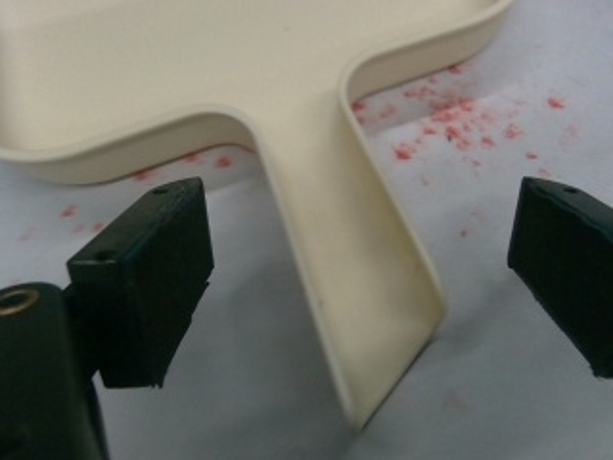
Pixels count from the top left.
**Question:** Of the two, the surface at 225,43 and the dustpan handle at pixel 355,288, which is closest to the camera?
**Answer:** dustpan handle at pixel 355,288

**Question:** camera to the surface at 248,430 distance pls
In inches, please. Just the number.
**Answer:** 3.9

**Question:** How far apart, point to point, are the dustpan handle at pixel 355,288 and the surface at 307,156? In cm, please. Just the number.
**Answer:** 4.2

